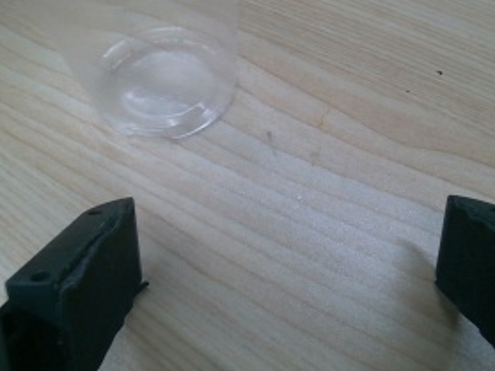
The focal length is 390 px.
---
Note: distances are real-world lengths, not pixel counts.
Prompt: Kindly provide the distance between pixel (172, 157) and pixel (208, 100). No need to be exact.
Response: 21 mm.

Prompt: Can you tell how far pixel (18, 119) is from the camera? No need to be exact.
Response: 129 mm.

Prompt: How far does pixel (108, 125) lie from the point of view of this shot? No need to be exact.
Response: 128 mm.

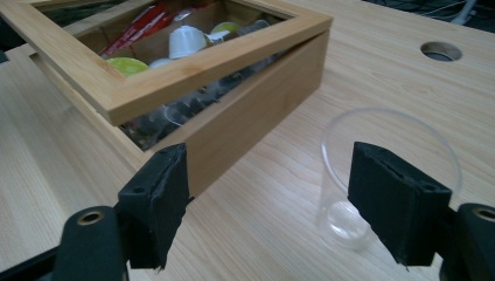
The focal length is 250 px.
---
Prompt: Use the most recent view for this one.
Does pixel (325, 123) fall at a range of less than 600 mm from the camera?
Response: Yes.

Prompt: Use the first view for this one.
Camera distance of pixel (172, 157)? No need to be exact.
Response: 121 mm.

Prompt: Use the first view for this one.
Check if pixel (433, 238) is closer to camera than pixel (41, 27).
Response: Yes.

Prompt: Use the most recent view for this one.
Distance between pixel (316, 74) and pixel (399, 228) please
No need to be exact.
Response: 244 mm.

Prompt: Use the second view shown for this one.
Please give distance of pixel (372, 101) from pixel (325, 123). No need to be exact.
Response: 70 mm.

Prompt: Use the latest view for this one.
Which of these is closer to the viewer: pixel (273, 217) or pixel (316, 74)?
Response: Pixel (273, 217).

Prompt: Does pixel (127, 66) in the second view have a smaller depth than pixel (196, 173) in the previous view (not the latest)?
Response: No.

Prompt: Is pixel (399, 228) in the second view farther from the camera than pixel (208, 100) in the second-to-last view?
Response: No.

